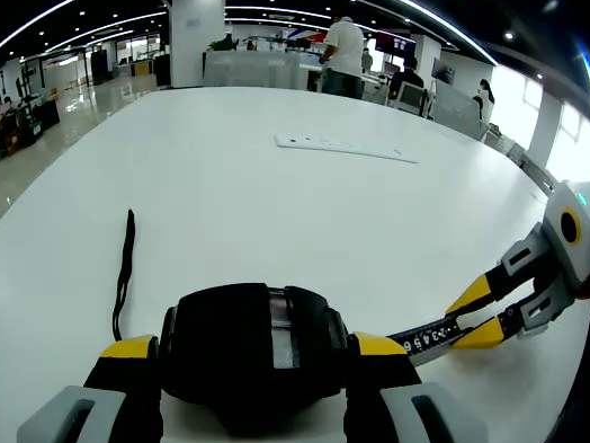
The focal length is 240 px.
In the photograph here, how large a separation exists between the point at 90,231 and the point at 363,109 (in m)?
0.828

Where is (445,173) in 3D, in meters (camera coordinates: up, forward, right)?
(0.104, 0.446, 0.336)

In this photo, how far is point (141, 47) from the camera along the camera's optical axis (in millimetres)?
3711

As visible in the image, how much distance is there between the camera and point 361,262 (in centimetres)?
21.6

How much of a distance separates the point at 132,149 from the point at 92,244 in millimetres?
223

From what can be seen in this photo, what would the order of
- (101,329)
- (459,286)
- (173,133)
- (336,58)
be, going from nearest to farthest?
(101,329) < (459,286) < (173,133) < (336,58)

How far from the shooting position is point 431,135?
69.8 centimetres

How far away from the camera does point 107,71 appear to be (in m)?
3.540

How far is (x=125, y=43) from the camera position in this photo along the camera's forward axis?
136.63 inches

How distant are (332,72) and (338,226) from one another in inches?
116.72

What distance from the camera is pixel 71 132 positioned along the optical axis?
2.110 m

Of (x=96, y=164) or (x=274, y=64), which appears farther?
(x=274, y=64)

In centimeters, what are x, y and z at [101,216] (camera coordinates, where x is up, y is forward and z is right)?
(0.5, 19.9, -20.9)

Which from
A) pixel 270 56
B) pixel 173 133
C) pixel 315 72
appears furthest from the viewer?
pixel 315 72

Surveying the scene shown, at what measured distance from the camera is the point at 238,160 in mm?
325

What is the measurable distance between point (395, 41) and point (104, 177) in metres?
4.525

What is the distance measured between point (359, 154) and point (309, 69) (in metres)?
3.108

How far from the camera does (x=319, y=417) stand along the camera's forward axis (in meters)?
0.110

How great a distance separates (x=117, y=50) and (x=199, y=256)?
6.814m

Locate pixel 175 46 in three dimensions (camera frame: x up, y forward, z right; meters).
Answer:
(3.702, 3.545, -2.373)

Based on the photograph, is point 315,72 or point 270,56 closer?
point 270,56

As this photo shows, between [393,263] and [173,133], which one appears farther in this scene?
[173,133]

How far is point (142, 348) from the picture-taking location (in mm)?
71
